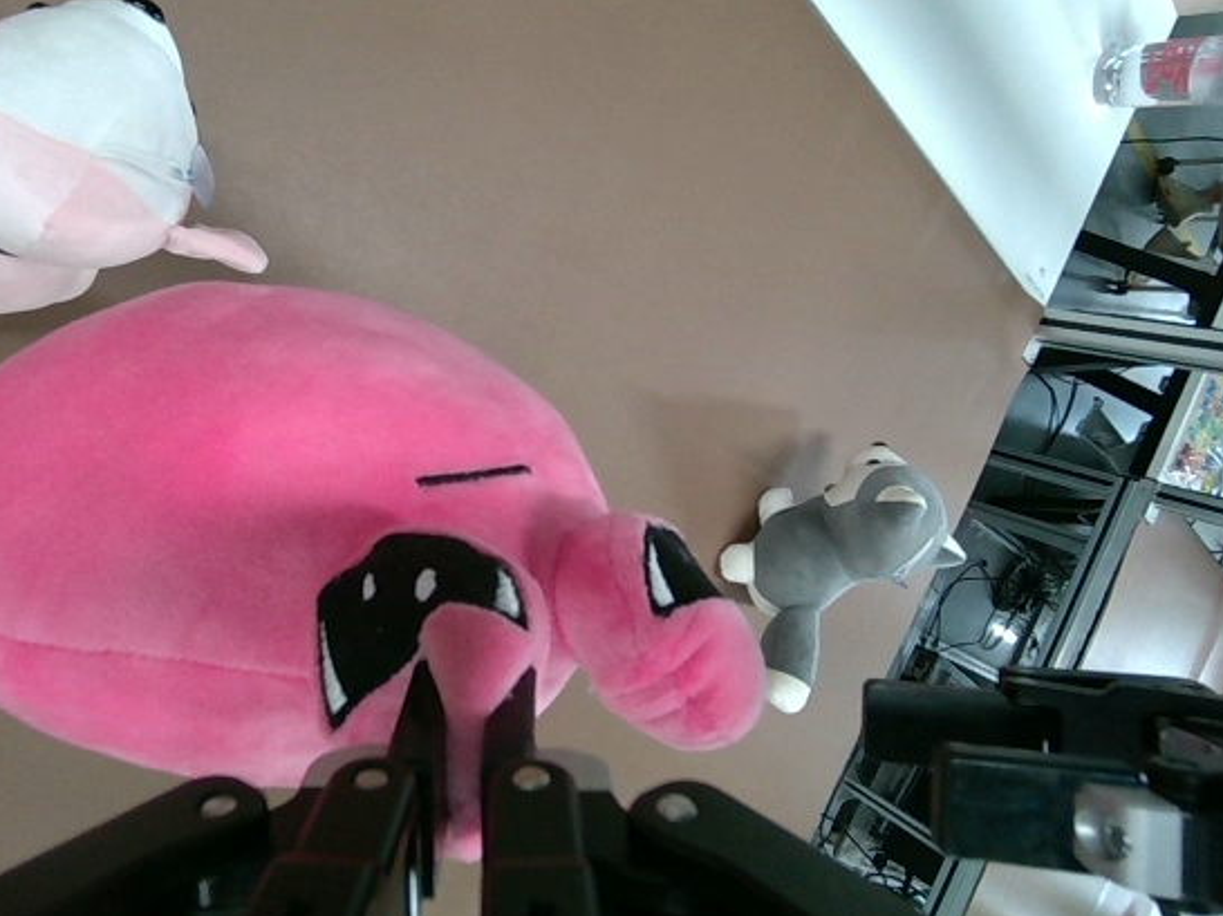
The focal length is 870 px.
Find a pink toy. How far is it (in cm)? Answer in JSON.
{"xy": [198, 527], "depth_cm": 19.0}
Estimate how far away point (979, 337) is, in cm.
105.8
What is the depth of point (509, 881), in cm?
9.0
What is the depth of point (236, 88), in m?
0.497
